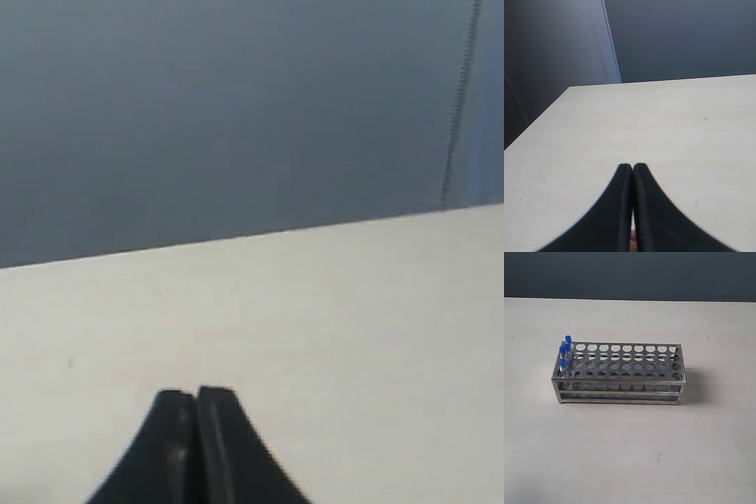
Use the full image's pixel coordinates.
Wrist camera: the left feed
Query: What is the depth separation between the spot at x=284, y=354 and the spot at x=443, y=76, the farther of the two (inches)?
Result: 16.3 inches
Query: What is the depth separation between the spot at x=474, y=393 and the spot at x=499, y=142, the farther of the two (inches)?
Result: 20.9 inches
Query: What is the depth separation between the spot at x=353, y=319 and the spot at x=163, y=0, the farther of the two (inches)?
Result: 10.9 inches
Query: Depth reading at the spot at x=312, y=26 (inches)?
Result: 34.4 inches
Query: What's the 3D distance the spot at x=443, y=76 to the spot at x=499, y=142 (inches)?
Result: 5.5 inches
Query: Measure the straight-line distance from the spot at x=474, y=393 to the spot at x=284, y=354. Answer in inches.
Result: 5.2 inches
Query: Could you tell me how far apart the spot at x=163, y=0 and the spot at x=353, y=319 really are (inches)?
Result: 19.4 inches
